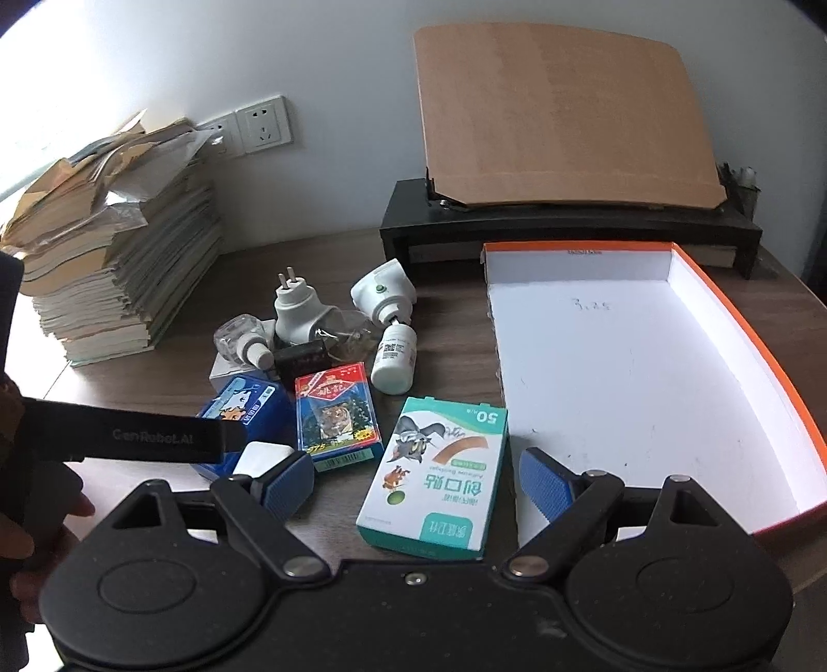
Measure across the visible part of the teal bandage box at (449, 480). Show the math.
True size ≈ 7.1 cm
Edge pixels: (378, 465), (496, 490)
Size in pixels = sqrt((496 - 378)^2 + (490 - 465)^2) = 121 px
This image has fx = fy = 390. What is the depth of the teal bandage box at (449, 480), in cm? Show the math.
Distance = focal length * true size / size in pixels = 390 * 7.1 / 121 = 22.9 cm
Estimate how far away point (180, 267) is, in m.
0.48
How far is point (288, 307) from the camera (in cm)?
33.1
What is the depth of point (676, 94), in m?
0.34
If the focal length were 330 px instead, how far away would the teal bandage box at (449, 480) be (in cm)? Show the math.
Distance = focal length * true size / size in pixels = 330 * 7.1 / 121 = 19.4 cm
